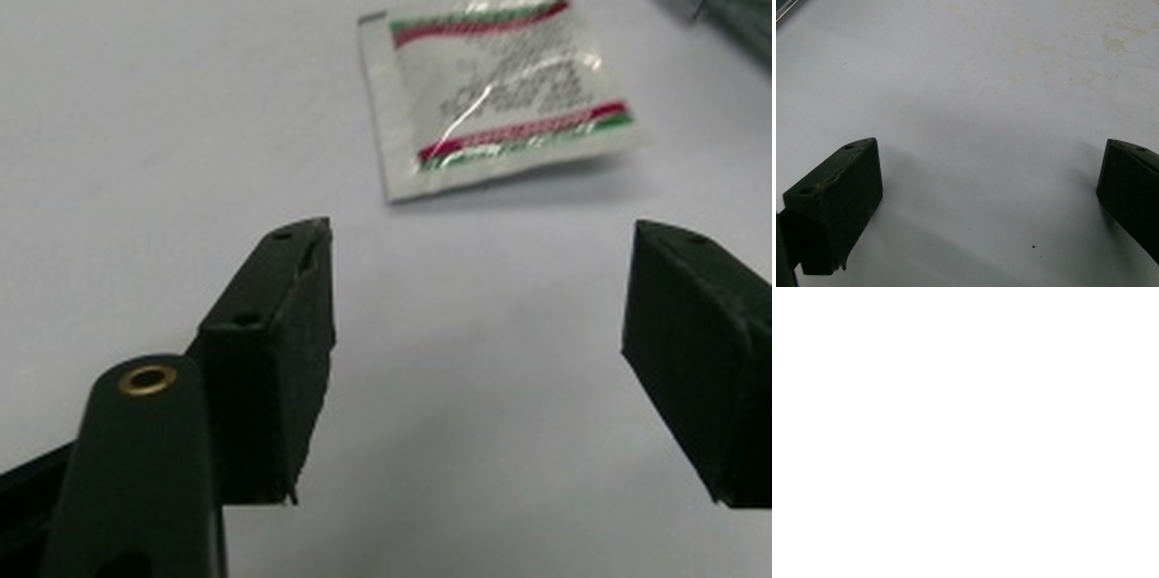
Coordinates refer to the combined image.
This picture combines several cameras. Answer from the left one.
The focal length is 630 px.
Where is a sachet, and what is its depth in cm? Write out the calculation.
Position in the image: (495, 87)
Edges: (371, 110), (602, 58)
Size in the image = sqrt((602 - 371)^2 + (110 - 58)^2) = 237 px
Actual size: about 7.0 cm
Depth = focal length * actual size / size in the image = 630 * 7.0 / 237 = 18.6 cm
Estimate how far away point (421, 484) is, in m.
0.125
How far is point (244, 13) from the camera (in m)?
0.210
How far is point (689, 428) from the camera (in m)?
0.082
